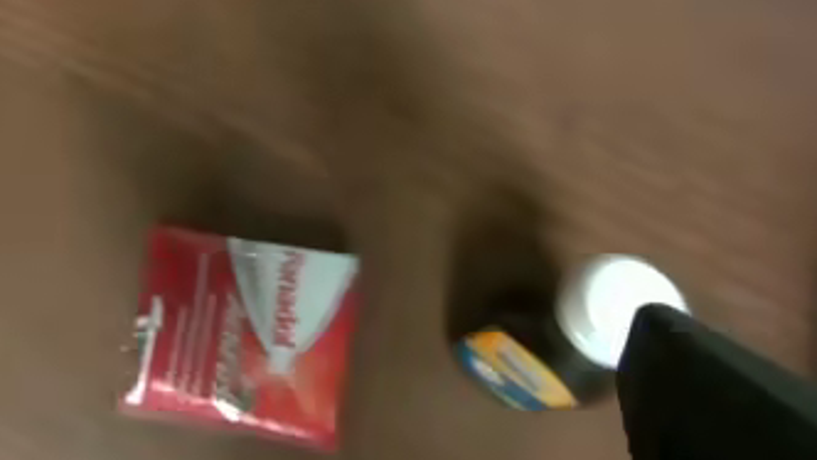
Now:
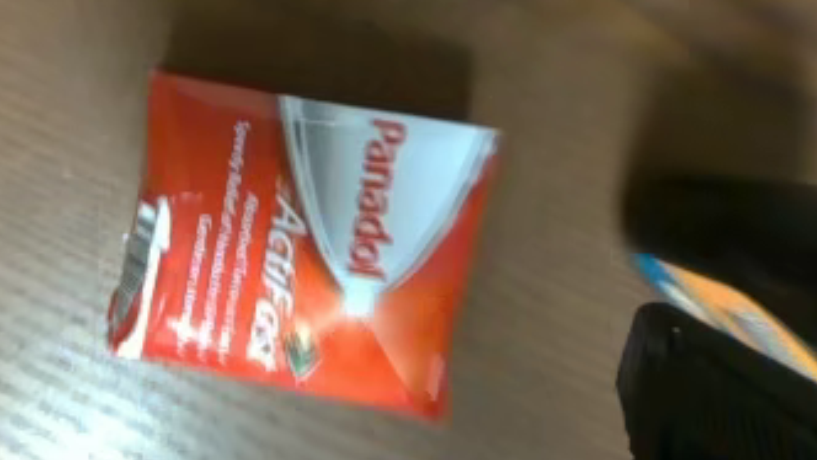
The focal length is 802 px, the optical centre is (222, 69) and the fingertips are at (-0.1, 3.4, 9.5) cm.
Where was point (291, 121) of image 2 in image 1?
[234, 252]
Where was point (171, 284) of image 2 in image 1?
[162, 351]
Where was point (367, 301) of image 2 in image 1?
[285, 361]
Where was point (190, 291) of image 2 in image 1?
[174, 356]
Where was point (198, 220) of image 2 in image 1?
[179, 310]
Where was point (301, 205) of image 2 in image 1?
[242, 301]
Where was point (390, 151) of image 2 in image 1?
[295, 268]
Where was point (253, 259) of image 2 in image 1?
[213, 335]
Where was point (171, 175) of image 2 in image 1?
[162, 282]
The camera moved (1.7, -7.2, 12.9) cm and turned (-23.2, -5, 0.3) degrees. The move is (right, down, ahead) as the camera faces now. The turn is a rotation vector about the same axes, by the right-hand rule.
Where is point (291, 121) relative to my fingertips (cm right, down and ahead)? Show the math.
In image 1: (234, 252)
Lens distortion: small
Without the rotation = (234, 252) rotated by (23.2, 5, -0.3) degrees = (305, -78)
Shift in y = -78 - 121 = -199 px
Pixels from centre = -78 - 69 = -147 px
Depth = (focal length * move down - pixels from centre * move ahead) / shift = (802 * (-7.2) - (-147) * 12.9) / (-199) = (-5774.4 - (-1896.3)) / (-199) = -3878.1 / (-199) = 19.5 cm
Right of the camera = (x - centre x) * depth / focal length = (291 - 222) * 19.5 / 802 = 1.7 cm
Down from the camera = (y - centre y) * depth / focal length = (121 - 69) * 19.5 / 802 = 1.3 cm
From the fingertips = (right, down, depth) - fingertips = (1.7, 1.3, 19.5) - (-0.1, 3.4, 9.5) = (1.8, -2.1, 10.0) cm
Between the fingers? no
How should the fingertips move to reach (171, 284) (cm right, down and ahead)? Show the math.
In image 1: (162, 351)
Lens distortion: small
Without the rotation = (162, 351) rotated by (23.2, 5, -0.3) degrees = (235, 15)
Shift in y = 15 - 284 = -269 px
Pixels from centre = 15 - 69 = -54 px
Depth = (focal length * move down - pixels from centre * move ahead) / shift = (802 * (-7.2) - (-54) * 12.9) / (-269) = (-5774.4 - (-696.6)) / (-269) = -5077.8 / (-269) = 18.9 cm
Right of the camera = (x - centre x) * depth / focal length = (171 - 222) * 18.9 / 802 = -1.2 cm
Down from the camera = (y - centre y) * depth / focal length = (284 - 69) * 18.9 / 802 = 5.1 cm
From the fingertips = (right, down, depth) - fingertips = (-1.2, 5.1, 18.9) - (-0.1, 3.4, 9.5) = (-1.1, 1.7, 9.4) cm
Between the fingers? no
